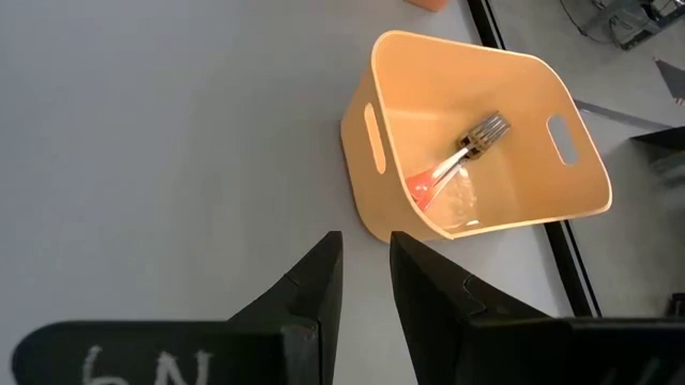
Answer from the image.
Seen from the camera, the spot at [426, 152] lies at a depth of 31.4 cm.
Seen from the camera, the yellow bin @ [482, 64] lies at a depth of 28.6 cm.
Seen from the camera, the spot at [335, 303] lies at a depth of 7.7 cm.
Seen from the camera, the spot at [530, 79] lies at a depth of 31.2 cm.
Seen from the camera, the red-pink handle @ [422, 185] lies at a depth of 27.5 cm.
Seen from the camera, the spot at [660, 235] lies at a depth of 204.6 cm.
